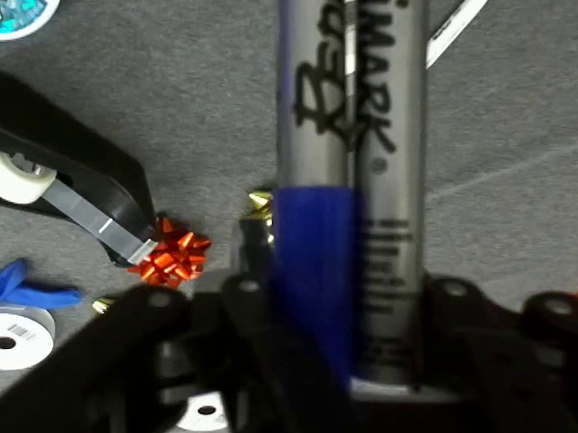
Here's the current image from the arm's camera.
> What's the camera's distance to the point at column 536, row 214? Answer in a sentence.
Along the camera's viewing axis, the point at column 536, row 214 is 54.3 centimeters out.
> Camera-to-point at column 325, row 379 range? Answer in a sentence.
Seen from the camera, the point at column 325, row 379 lies at a depth of 9.3 centimeters.
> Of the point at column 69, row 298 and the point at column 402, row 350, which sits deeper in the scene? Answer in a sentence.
Between the point at column 402, row 350 and the point at column 69, row 298, the one that lies farther from the camera is the point at column 69, row 298.
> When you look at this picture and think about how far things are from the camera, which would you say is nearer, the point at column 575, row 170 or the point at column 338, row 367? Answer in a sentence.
Comparing the point at column 575, row 170 with the point at column 338, row 367, the nearer to the camera is the point at column 338, row 367.
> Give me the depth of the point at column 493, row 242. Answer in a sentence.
The camera is separated from the point at column 493, row 242 by 55.8 centimeters.
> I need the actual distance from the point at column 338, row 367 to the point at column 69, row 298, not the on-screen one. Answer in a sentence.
Taking depth into account, the point at column 338, row 367 and the point at column 69, row 298 are 41.8 centimeters apart.
